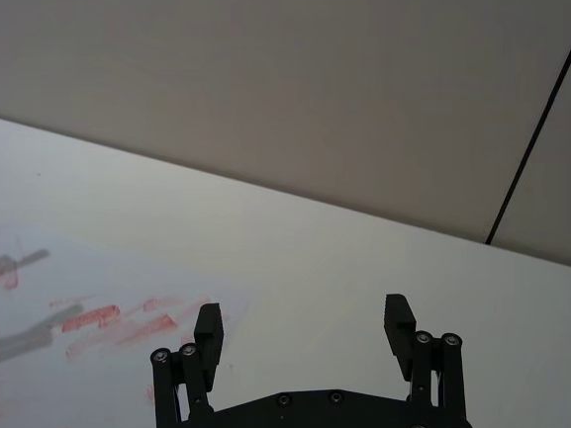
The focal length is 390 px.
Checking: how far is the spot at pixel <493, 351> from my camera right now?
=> 31.0 cm
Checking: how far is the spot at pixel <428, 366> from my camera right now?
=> 14.2 cm
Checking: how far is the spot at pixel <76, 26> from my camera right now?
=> 49.2 cm
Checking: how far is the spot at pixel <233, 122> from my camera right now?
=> 47.5 cm
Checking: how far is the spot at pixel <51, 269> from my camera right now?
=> 35.4 cm
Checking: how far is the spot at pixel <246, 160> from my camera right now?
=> 49.5 cm
